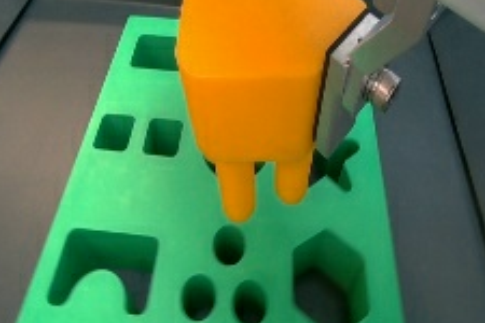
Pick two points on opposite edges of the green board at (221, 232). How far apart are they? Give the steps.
Actual span ≈ 23.2 cm
Edge pixels: (71, 177), (399, 297)
Span in pixels = √((399 − 71)² + (297 − 177)²) = 349 px
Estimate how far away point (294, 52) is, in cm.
10.6
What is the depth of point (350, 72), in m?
0.103
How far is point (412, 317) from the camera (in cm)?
25.3
